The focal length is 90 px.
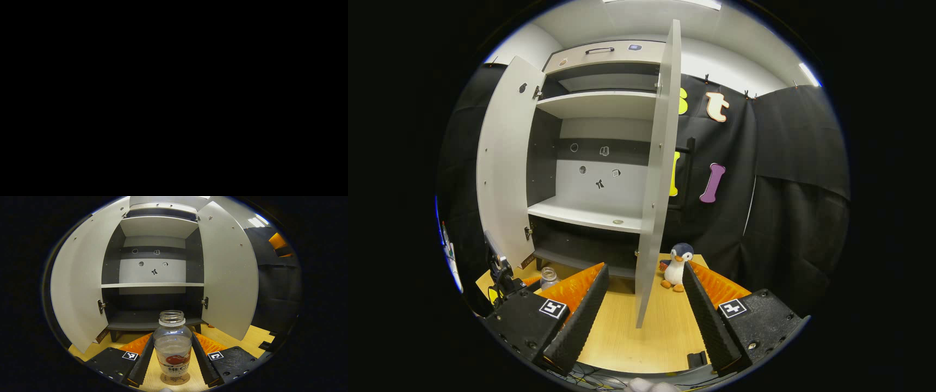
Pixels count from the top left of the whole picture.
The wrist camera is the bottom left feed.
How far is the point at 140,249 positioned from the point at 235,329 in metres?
0.715

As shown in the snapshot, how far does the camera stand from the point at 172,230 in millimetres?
445

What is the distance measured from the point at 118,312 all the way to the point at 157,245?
0.579 m

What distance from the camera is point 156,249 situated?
1.754 ft

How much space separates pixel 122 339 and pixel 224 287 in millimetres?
559

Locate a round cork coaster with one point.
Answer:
[175,379]

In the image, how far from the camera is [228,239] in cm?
21.6

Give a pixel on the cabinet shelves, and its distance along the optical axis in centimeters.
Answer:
[152, 284], 31.9 centimeters

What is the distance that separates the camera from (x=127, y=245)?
45.8 centimetres

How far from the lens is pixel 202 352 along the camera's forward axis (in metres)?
0.083

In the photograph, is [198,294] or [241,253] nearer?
[241,253]

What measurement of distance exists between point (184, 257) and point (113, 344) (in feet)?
2.581

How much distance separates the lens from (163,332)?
11.1 centimetres

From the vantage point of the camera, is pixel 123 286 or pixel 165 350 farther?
pixel 123 286

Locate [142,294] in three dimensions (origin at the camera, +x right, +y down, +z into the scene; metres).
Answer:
(-0.221, -0.010, 0.562)

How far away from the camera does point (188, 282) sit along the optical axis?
59.6cm

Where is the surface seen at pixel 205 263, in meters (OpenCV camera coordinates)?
(0.142, -0.174, 0.379)

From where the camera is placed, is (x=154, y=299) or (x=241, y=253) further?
(x=154, y=299)

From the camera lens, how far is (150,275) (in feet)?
1.849
